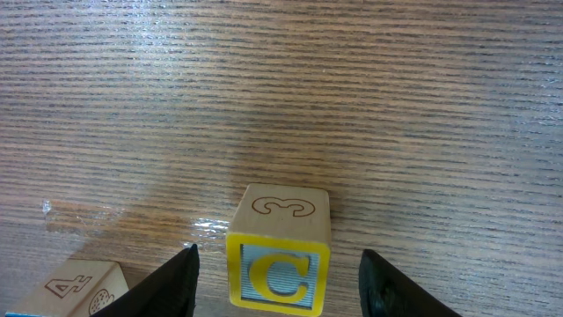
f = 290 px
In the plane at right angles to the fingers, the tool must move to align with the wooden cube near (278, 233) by 0.0 centimetres right and 1.8 centimetres up.
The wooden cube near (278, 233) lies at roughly 8.0 centimetres from the camera.
